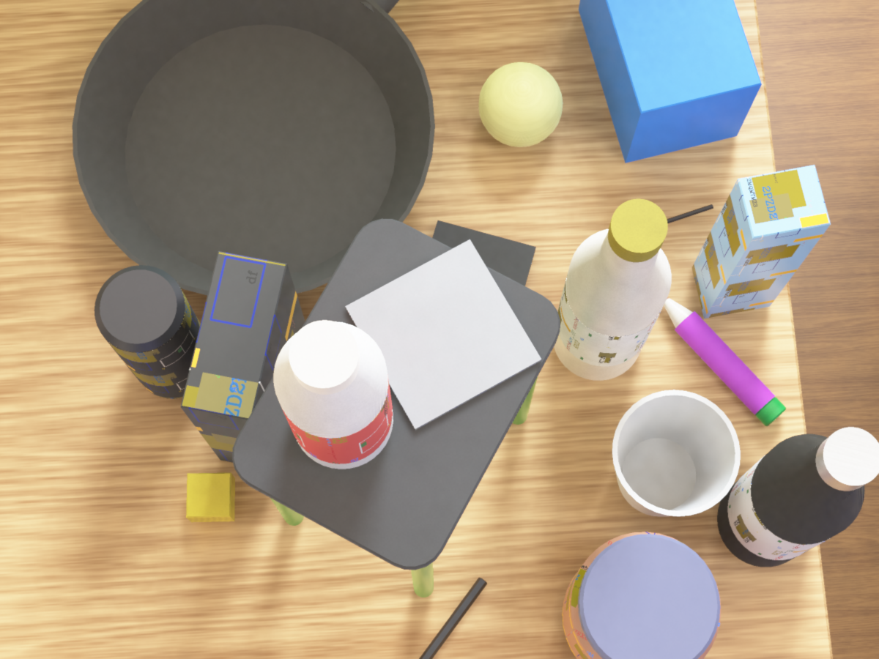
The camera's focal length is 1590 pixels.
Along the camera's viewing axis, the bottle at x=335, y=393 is 0.696 m out.
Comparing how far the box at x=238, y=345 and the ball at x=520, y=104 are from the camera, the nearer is the box.
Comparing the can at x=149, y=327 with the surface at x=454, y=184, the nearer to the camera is the can at x=149, y=327.
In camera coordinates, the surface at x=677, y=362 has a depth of 1.057 m.
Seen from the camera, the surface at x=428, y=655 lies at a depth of 1.002 m.
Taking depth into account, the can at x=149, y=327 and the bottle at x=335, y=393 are 0.261 m apart.
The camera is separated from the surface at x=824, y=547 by 1.832 m.
